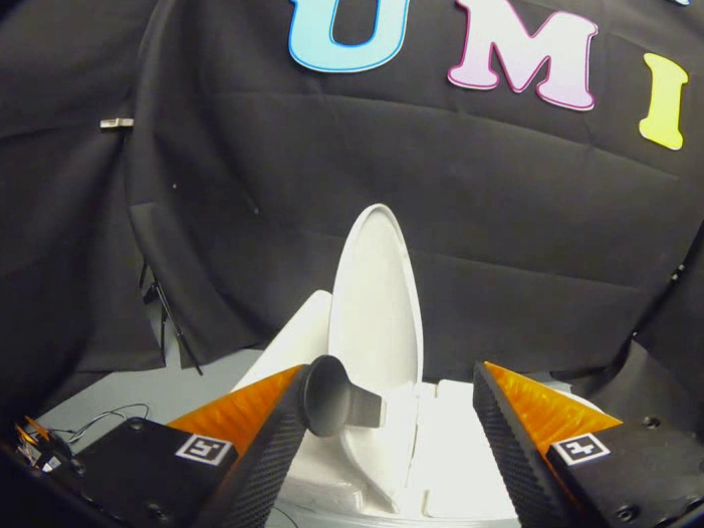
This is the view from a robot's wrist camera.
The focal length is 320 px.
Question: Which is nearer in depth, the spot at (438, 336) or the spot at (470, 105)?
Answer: The spot at (470, 105)

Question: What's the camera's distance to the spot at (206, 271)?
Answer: 115.2 centimetres

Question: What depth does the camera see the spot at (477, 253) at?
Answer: 83.7 centimetres

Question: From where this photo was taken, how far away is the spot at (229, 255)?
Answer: 107.8 centimetres

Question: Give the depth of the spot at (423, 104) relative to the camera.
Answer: 69.0 centimetres

